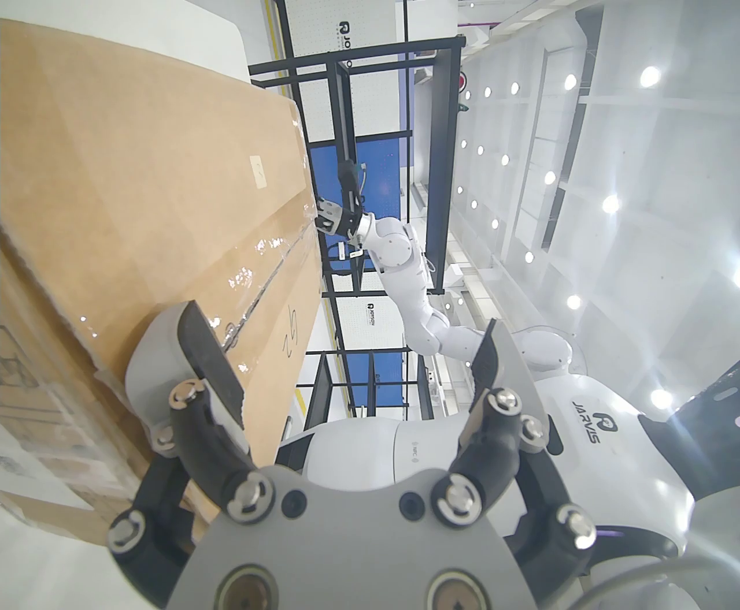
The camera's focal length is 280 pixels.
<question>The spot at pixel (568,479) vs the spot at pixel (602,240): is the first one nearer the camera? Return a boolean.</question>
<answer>true</answer>
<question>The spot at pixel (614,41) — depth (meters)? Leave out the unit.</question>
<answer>2.84</answer>
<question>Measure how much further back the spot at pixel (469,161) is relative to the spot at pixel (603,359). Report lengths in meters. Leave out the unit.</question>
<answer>2.05</answer>
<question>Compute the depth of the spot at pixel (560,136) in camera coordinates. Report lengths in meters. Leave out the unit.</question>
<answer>3.81</answer>
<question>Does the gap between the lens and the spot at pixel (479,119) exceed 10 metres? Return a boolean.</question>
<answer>false</answer>
